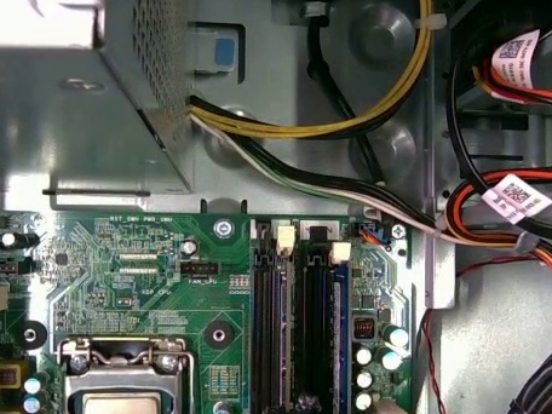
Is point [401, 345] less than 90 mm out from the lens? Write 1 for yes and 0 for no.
0
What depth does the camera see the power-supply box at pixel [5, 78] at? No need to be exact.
7 cm
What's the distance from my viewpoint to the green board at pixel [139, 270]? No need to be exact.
19 cm
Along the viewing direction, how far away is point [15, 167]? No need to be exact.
14 cm
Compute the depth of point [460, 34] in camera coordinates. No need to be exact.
21 cm
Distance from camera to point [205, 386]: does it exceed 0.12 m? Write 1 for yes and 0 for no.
1
